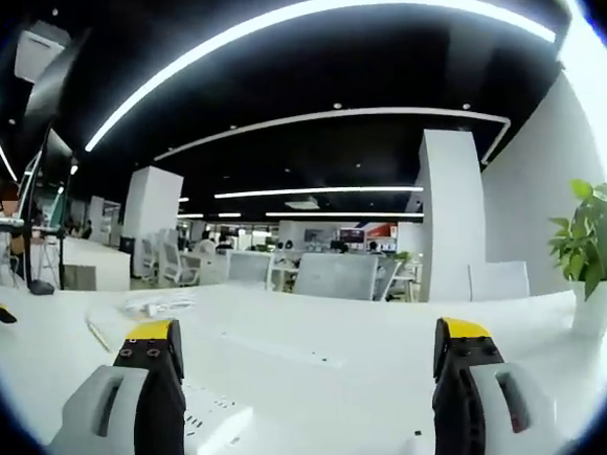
From the camera's point of view, is pixel (231, 72) more than 10 feet away? Yes or no? Answer: no
the depth at pixel (307, 157)? Report lengths in feet. Answer: 11.5 feet
So how far away from us is the white tabletop seen at (331, 395) in this picture? Report lengths in feet. Answer: 0.7 feet
